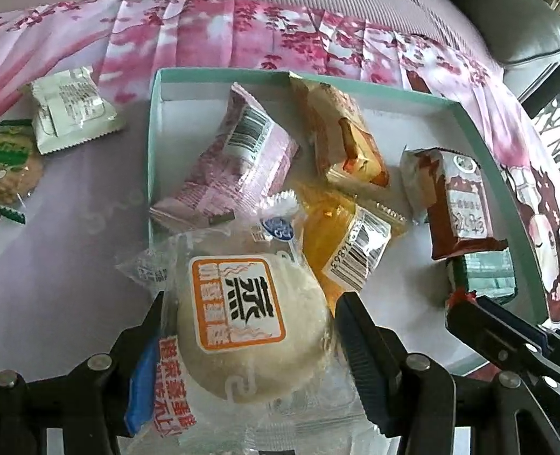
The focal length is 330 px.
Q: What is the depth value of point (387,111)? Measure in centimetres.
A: 28.6
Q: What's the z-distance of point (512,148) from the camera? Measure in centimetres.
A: 34.4
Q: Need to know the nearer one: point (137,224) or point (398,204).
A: point (137,224)
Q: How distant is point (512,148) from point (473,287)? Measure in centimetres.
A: 26.4
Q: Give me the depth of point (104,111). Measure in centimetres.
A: 19.3
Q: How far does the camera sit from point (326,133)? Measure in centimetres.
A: 21.4
